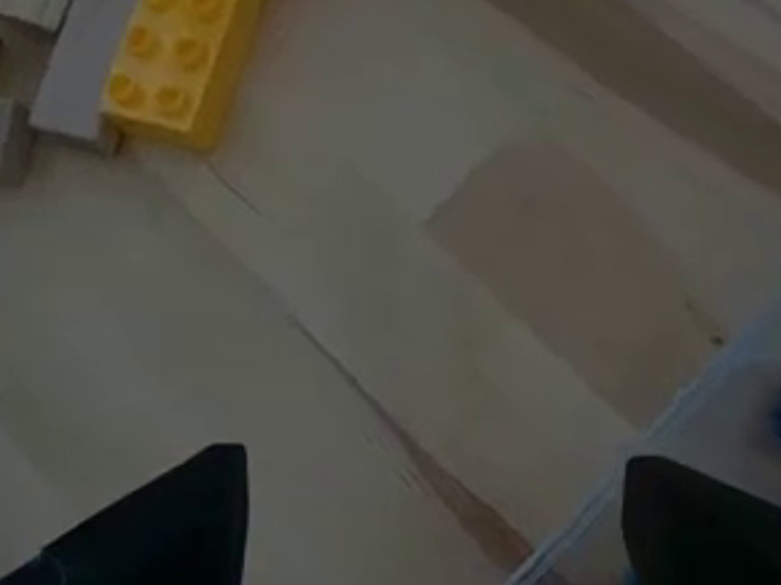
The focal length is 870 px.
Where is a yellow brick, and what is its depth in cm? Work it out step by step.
Position in the image: (181, 57)
Edge pixels: (131, 18), (245, 58)
Span in the image = sqrt((245 - 131)^2 + (58 - 18)^2) = 121 px
True span ≈ 3.7 cm
Distance from the camera = focal length * true span / span in the image = 870 * 3.7 / 121 = 26.6 cm
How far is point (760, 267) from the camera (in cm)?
24.5
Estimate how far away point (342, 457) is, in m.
0.26
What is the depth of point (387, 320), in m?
0.26
